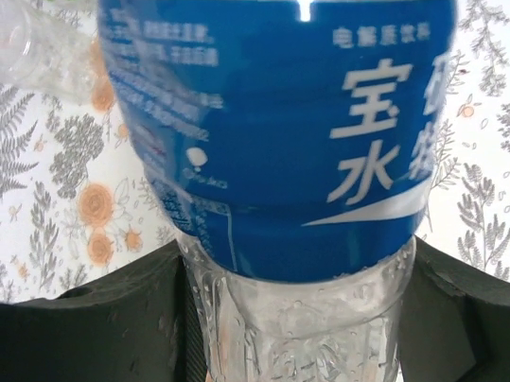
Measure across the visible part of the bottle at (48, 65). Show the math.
Actual span: about 6.4 cm
Opposite edges: (41, 91), (60, 21)
Span in the image = sqrt((60 - 41)^2 + (91 - 21)^2) = 73 px
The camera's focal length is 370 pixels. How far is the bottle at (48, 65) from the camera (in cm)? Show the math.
Depth = focal length * actual span / span in the image = 370 * 6.4 / 73 = 32.4 cm
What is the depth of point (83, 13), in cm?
36.7
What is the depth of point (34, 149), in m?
0.377
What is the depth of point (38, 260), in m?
0.371
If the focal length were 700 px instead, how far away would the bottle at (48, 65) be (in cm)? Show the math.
Depth = focal length * actual span / span in the image = 700 * 6.4 / 73 = 61.4 cm
